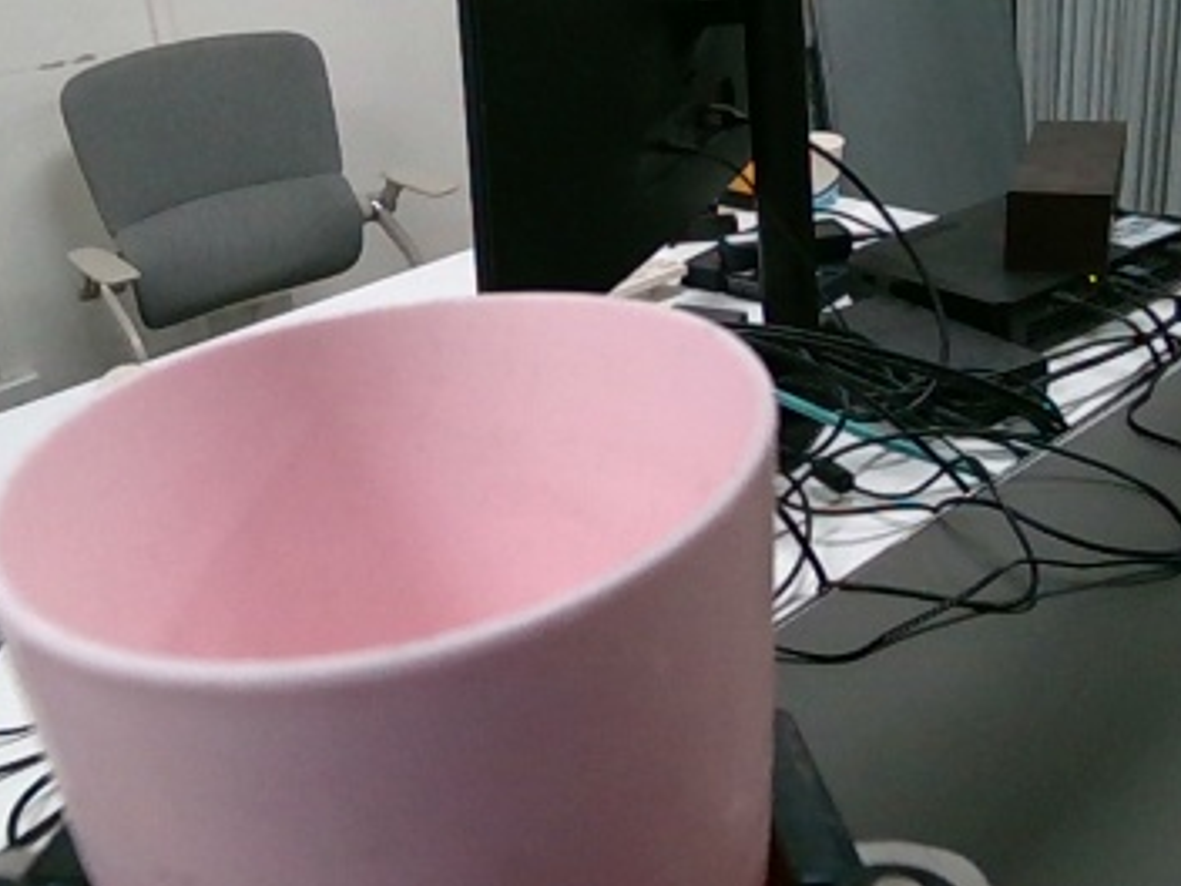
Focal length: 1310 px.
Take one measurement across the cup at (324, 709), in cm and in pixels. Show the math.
Physical size ≈ 5.8 cm
Opposite edges: (35, 709), (769, 709)
Size in the image = 769 − 35 = 734 px
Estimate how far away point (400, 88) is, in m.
2.563
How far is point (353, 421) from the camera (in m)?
0.149
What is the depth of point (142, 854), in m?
0.097
